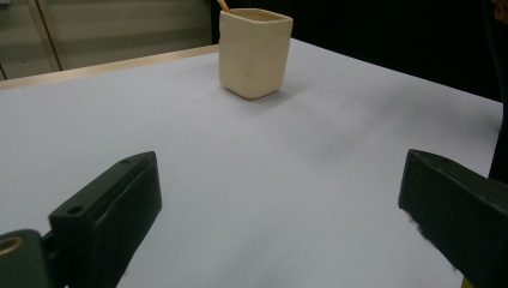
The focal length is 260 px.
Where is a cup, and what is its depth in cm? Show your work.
Position in the image: (254, 54)
Edge pixels: (218, 47), (287, 57)
Size in the image = sqrt((287 - 218)^2 + (57 - 47)^2) = 70 px
Physical size ≈ 10.0 cm
Depth = focal length * physical size / size in the image = 260 * 10.0 / 70 = 37.1 cm
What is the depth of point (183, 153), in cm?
27.4
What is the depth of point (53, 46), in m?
1.212
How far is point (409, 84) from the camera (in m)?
0.515
